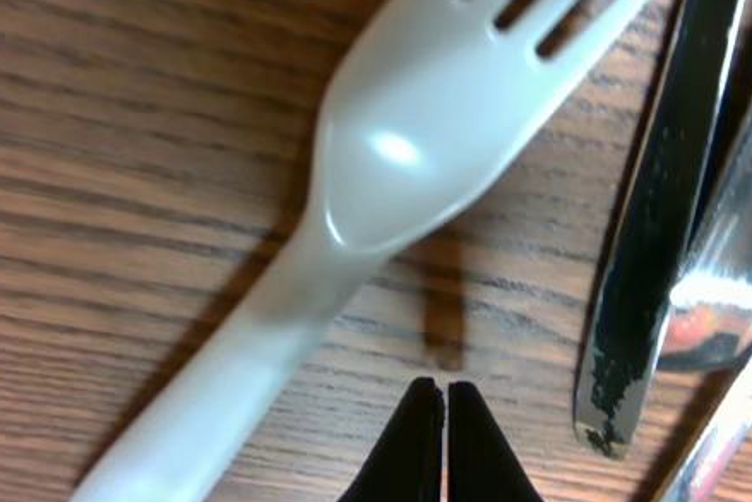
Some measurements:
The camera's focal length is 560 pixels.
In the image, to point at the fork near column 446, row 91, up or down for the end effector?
Up, in the camera frame.
